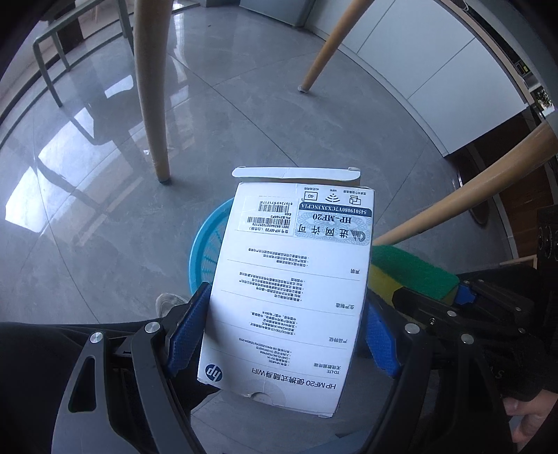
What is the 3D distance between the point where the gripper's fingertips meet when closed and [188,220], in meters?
0.466

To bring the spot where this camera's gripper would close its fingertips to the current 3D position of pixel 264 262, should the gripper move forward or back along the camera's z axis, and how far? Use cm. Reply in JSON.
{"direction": "back", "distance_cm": 3.2}

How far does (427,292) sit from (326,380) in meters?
0.101

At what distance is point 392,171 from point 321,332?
32.73 inches

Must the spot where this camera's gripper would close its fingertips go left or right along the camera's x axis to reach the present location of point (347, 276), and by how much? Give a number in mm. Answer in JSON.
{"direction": "right", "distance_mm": 28}

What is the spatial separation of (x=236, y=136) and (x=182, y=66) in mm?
466

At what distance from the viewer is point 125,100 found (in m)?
0.526

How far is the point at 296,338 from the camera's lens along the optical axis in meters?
0.085

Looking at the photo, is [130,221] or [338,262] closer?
[338,262]

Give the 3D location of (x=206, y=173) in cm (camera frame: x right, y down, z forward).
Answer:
(-21.2, -16.2, 55.9)

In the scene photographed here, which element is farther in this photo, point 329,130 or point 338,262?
point 329,130

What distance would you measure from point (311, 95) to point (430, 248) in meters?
0.788

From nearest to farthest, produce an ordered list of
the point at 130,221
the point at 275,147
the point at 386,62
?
1. the point at 130,221
2. the point at 275,147
3. the point at 386,62

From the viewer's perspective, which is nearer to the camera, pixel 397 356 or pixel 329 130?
pixel 397 356

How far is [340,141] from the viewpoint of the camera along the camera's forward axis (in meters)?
0.704

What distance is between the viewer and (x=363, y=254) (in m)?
0.089

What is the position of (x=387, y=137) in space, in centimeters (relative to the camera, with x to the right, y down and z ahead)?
(46.0, -40.8, 78.7)

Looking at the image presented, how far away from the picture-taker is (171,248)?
0.496 m

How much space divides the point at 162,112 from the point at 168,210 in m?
0.292

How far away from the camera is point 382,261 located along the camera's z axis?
15.8 cm

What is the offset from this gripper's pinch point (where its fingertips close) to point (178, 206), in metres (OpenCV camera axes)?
(-0.277, -0.098, 0.391)

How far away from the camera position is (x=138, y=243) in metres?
0.473

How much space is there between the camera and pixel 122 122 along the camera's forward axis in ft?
1.683

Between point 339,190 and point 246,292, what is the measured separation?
65 millimetres

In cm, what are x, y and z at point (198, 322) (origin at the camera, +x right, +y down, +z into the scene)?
(-3.9, 4.3, 9.0)

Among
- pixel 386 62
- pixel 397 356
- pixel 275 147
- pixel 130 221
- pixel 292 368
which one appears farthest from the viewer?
pixel 386 62

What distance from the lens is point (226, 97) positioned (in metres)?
0.628
